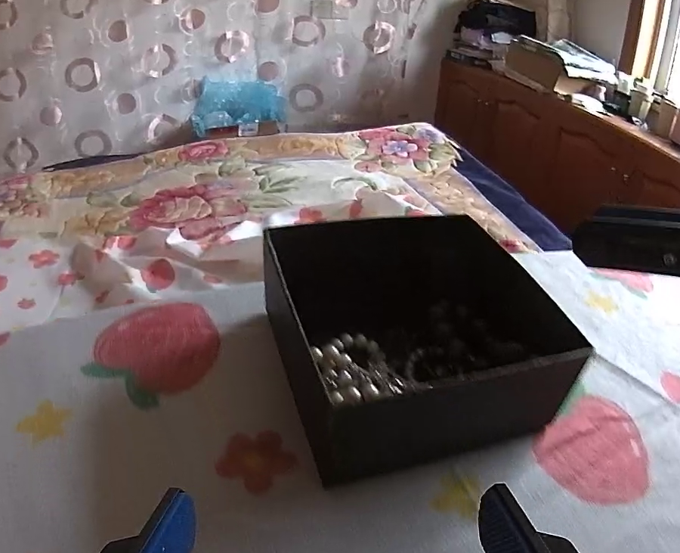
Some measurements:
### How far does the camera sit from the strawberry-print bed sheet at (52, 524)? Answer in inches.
6.0 in

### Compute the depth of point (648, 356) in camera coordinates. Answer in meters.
0.276 m

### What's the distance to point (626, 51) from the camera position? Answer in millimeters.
1532 mm

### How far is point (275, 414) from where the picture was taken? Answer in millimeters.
216 mm

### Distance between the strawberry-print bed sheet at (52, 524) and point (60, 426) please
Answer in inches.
2.2 in

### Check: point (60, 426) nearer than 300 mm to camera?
yes

